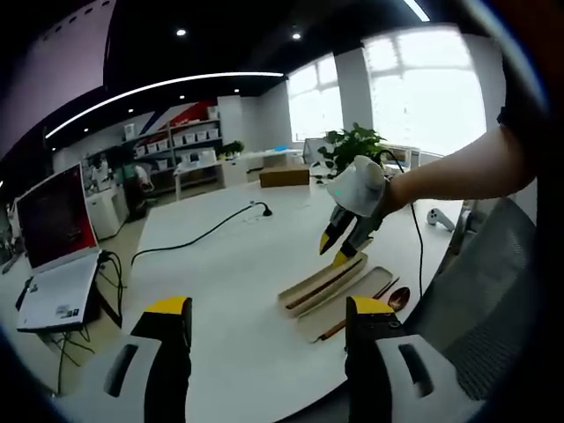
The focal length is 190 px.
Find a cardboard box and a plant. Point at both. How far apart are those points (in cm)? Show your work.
Cardboard box: pixel (288, 175), depth ≈ 109.8 cm
Plant: pixel (359, 141), depth ≈ 95.6 cm
Difference across the image ≈ 45.6 cm
Depth difference = 109.8 - 95.6 = 14.2 cm
Distance = sqrt(difference across the image^2 + depth difference^2) = sqrt(45.6^2 + 14.2^2) = 47.8 cm
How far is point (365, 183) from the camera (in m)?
0.207
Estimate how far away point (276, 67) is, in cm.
371.1
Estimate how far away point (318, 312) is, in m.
0.307
